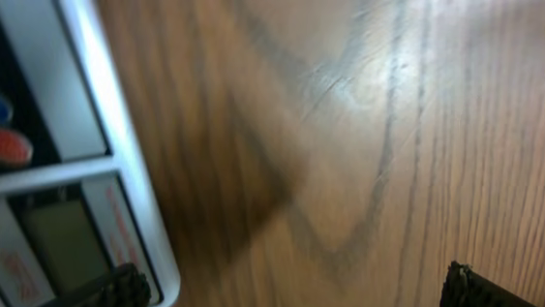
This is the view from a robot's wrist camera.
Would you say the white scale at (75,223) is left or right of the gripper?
Left
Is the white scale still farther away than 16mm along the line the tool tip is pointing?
Yes
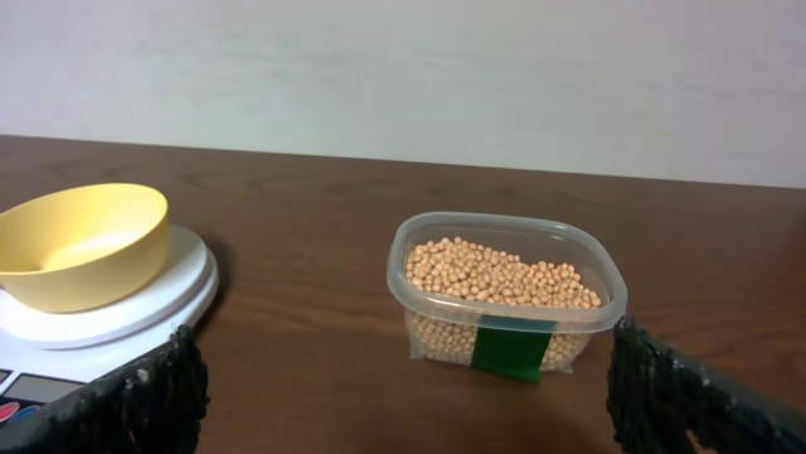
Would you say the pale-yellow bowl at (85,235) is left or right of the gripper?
Left
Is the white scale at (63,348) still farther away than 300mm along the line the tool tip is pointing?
No
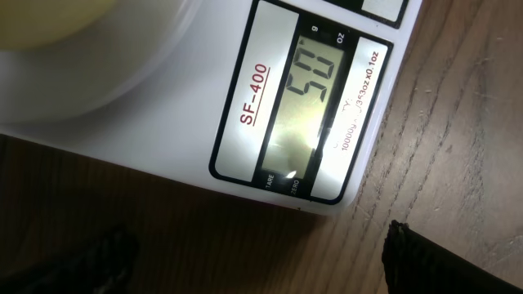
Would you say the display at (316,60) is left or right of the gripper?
Right
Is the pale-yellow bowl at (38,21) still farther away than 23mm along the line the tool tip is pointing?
No
